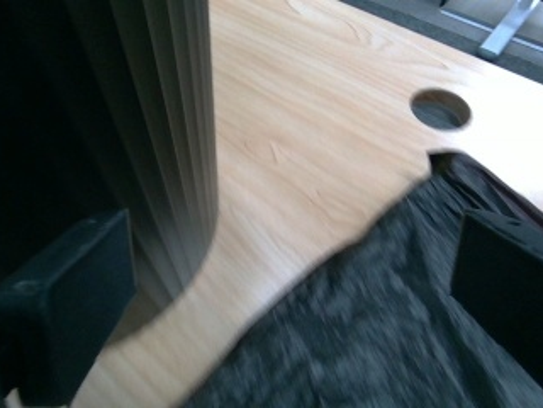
Need the closer of the spot at pixel (x=542, y=46) and the spot at pixel (x=506, y=373) to the camera.
(A) the spot at pixel (x=506, y=373) (B) the spot at pixel (x=542, y=46)
(A)
how much further back is the spot at pixel (x=406, y=328) compared to the spot at pixel (x=16, y=238)
(A) 0.100 m (B) 0.031 m (C) 0.055 m
(A)
What is the depth value of the spot at pixel (x=530, y=89)?
(A) 0.331 m (B) 0.155 m (C) 0.072 m (D) 0.034 m
(A)
What's the range from the camera to the spot at pixel (x=397, y=249)?
(A) 0.234 m (B) 0.490 m
(A)
Give the depth of the spot at pixel (x=251, y=276) relative to the camera.
(A) 0.231 m (B) 0.365 m (C) 0.576 m (D) 0.908 m
(A)
Could you work out the distance between the spot at pixel (x=530, y=89) and the spot at pixel (x=406, y=328)?
(A) 0.127 m (B) 0.257 m (C) 0.181 m
(B)
